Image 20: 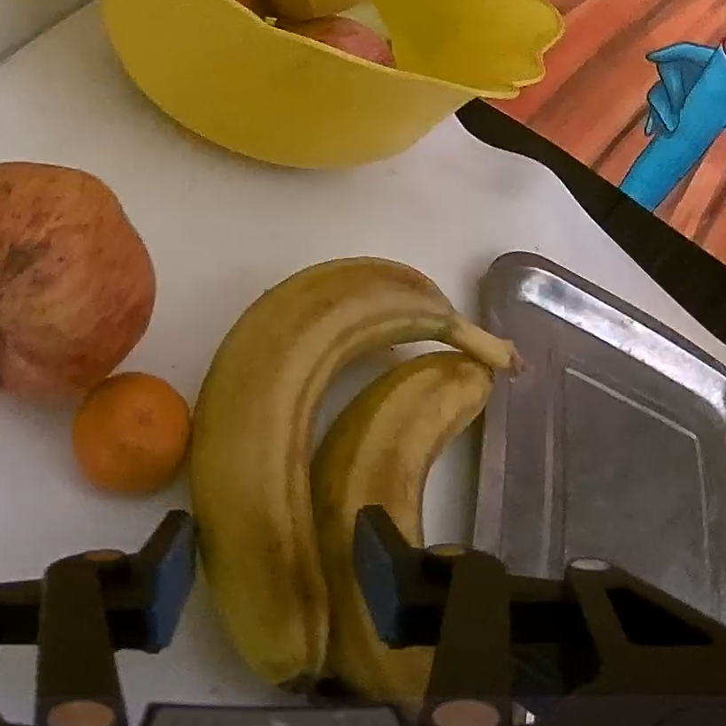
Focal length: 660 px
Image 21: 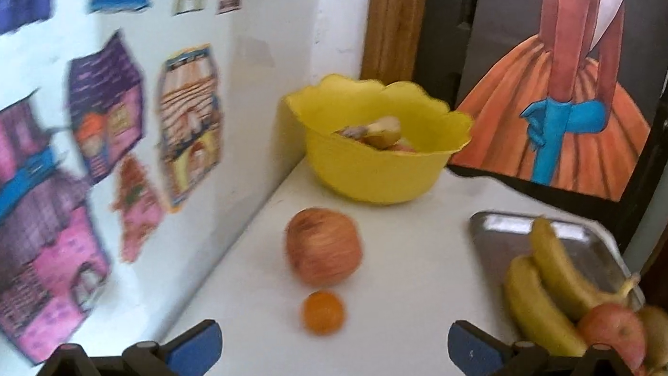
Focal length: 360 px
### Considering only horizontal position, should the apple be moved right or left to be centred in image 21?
Left

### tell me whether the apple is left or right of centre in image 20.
Left

